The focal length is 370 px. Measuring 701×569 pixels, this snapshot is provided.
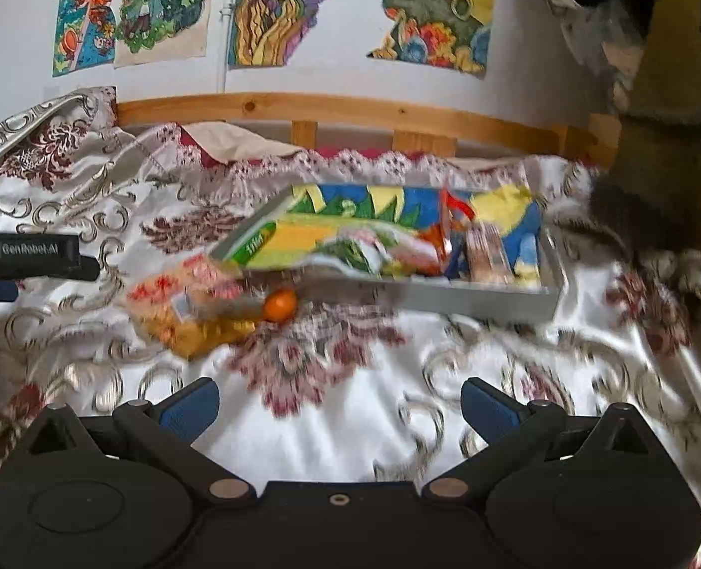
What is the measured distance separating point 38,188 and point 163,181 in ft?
0.75

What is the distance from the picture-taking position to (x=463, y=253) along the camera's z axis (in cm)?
38.0

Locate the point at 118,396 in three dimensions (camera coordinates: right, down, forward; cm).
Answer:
(-15.5, 7.5, 20.9)

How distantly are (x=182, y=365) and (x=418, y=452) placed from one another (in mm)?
170

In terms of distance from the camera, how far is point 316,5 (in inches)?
23.39

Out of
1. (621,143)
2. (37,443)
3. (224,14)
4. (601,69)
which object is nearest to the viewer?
(37,443)

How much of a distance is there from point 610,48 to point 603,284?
1.169 ft

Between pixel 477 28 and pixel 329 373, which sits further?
pixel 477 28

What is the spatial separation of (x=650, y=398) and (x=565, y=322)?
0.13 m

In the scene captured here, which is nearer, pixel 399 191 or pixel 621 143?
pixel 621 143

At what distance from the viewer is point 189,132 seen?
59.1 cm

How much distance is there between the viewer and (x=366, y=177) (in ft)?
1.88

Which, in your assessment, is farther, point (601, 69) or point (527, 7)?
point (527, 7)

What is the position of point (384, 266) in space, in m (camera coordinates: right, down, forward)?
(0.036, -0.019, 0.389)

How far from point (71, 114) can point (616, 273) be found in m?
0.87

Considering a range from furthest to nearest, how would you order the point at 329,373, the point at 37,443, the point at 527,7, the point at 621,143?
the point at 527,7, the point at 621,143, the point at 329,373, the point at 37,443

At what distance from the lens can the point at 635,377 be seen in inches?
8.89

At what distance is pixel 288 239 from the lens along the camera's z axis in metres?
0.47

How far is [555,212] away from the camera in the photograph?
41.4cm

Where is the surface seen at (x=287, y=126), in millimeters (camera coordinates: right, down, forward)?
(-117, -297, 654)

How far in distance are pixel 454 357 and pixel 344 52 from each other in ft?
2.09

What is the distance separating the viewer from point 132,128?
2.144 feet

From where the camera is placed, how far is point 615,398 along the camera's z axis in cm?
22.7
